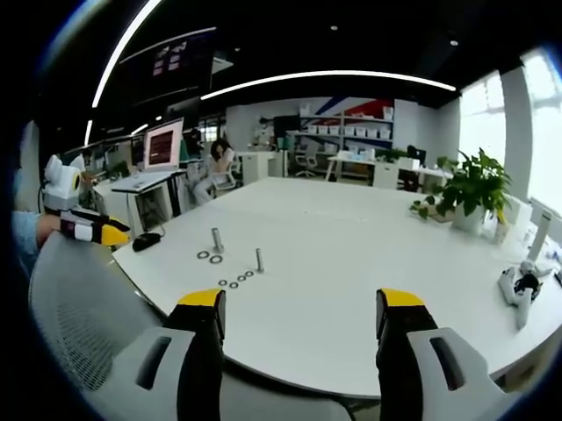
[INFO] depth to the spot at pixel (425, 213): 63.0 cm
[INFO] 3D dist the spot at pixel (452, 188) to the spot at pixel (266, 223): 77.5 cm
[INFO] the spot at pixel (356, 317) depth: 27.7 cm
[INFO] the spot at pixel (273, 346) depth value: 22.8 cm
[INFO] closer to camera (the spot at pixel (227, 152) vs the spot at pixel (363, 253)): the spot at pixel (363, 253)
